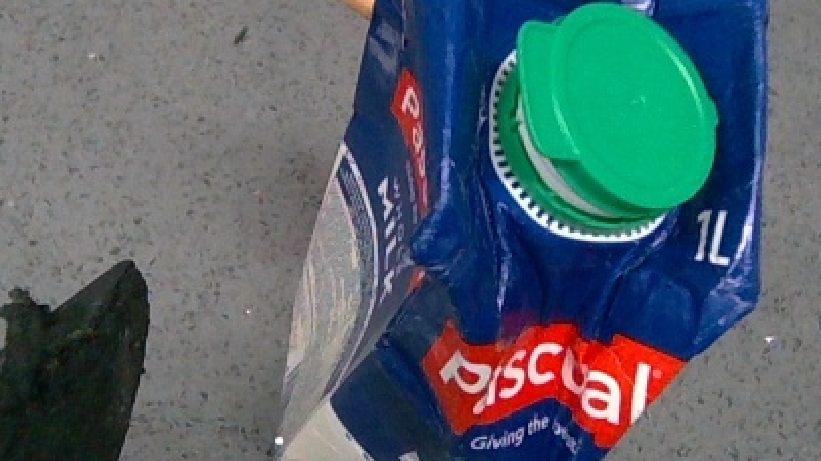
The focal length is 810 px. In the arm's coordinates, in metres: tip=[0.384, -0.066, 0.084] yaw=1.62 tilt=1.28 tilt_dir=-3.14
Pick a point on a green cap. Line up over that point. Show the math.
Green cap: pixel (617, 104)
Spot straight below the gripper: (461, 348)
Offset right in the image: about 0.016 m
Offset up in the image: about 0.022 m
Image right, in the arm's axes = (cos(yaw), sin(yaw)) = (cos(1.62), sin(1.62)) = (-0.049, 0.999)
Image up, in the arm's axes = (-sin(yaw), cos(yaw)) = (-0.999, -0.049)
Move = offset right * image right + offset up * image up = 0.016 * (-0.049, 0.999) + 0.022 * (-0.999, -0.049) = (-0.023, 0.015) m
New position = tip + move = (0.384, -0.066) + (-0.023, 0.015) = (0.361, -0.051) m
Length of the move = sqrt((-0.023)^2 + 0.015^2) = 0.027 m
Lined up before moving (within 0.02 m)? 0.027 >= 0.02, so no
